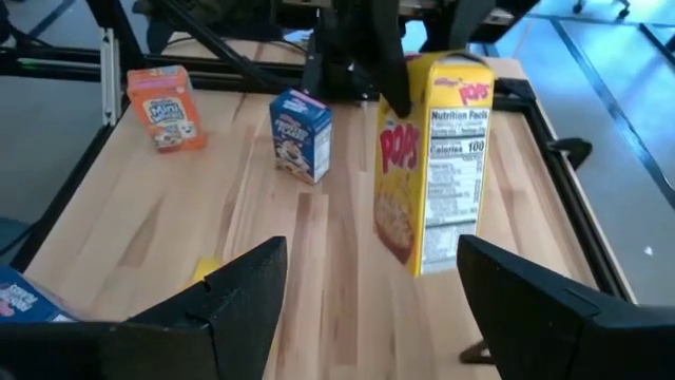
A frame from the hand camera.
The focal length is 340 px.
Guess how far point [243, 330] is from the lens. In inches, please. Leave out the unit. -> 2.9
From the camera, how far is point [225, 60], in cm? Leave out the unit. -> 59.6
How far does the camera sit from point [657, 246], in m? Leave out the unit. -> 1.539
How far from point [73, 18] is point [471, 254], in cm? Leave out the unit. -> 331.9
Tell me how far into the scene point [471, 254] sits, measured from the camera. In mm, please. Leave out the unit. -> 94
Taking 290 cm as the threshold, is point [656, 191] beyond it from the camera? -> No
